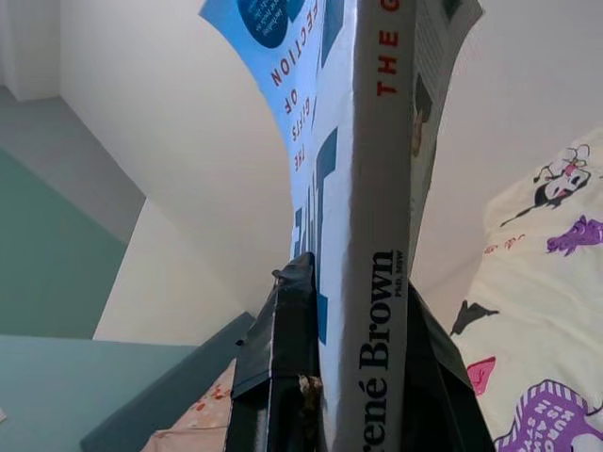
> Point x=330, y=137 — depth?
0.069 metres
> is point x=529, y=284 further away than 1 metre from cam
No
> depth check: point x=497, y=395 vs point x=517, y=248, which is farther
Point x=517, y=248
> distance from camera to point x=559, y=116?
0.827 metres
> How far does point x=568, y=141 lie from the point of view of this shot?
0.835 metres
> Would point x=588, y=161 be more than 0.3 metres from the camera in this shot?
Yes
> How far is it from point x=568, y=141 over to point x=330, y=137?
0.975 metres
